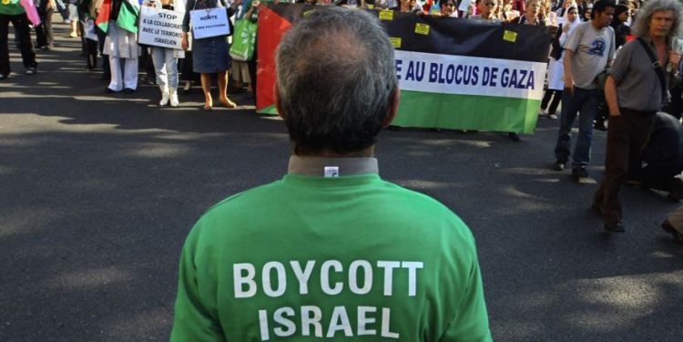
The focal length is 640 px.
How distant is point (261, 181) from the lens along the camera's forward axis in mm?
6066

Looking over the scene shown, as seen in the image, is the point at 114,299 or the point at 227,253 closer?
the point at 227,253

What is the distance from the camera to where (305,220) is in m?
1.29

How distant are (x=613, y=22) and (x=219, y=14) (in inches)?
223

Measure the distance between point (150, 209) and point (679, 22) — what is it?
4.55 meters

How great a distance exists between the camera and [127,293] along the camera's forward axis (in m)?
3.91

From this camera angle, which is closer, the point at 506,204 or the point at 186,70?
the point at 506,204

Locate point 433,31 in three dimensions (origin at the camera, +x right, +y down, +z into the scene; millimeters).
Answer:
(1170, -1782, 8219)

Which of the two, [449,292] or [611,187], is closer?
[449,292]

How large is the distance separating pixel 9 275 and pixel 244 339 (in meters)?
3.30

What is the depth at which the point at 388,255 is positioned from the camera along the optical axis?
4.20ft

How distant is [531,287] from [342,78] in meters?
3.42

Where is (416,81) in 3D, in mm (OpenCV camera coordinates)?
(978, -1162, 8367)

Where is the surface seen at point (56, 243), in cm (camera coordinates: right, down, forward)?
(-202, 51, 454)

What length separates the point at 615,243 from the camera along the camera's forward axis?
17.2 feet

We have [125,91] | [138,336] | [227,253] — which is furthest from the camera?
[125,91]

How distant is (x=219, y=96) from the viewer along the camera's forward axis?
10.1 meters

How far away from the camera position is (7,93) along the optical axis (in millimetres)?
9344

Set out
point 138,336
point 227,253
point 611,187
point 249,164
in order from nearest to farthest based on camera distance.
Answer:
point 227,253 < point 138,336 < point 611,187 < point 249,164

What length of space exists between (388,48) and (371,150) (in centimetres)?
22

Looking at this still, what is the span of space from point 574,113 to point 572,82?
0.38m

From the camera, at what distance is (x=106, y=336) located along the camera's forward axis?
3449 millimetres

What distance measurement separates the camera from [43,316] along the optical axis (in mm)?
3607
